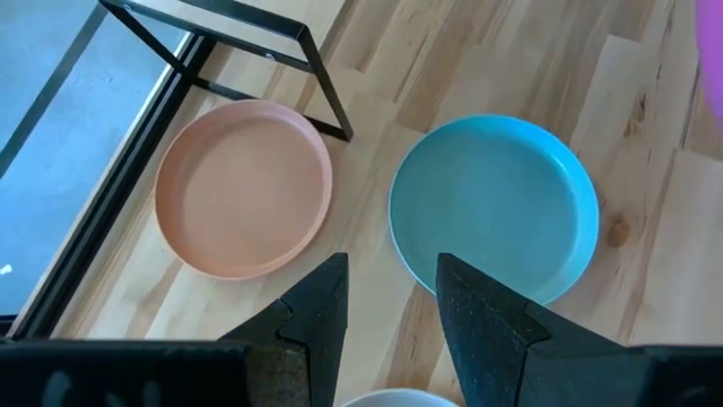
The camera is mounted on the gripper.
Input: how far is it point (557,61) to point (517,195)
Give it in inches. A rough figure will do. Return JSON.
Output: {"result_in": 6}
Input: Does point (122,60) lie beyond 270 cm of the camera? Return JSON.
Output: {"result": false}
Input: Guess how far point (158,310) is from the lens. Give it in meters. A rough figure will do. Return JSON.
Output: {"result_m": 0.37}
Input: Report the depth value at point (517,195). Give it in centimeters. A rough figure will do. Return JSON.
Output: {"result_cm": 35}
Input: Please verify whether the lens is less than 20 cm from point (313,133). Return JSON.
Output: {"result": false}
